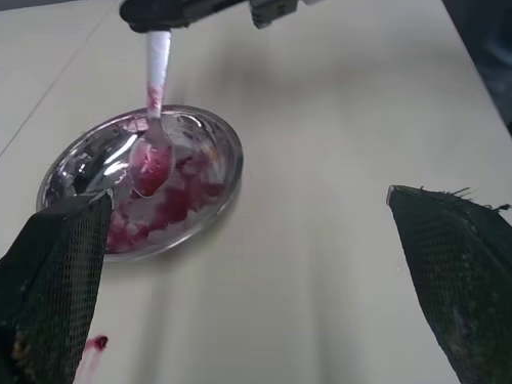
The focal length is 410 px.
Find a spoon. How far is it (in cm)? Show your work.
Location: (152, 153)
Opposite edges: (150, 32), (150, 196)
Apparent span = 196 - 32 = 164 px
Physical span ≈ 10.6 cm
Depth = focal length × physical span / apparent span = 410 × 10.6 / 164 = 26.5 cm
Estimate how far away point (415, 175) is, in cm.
24.8
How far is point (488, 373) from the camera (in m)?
0.066
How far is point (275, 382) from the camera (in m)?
0.182
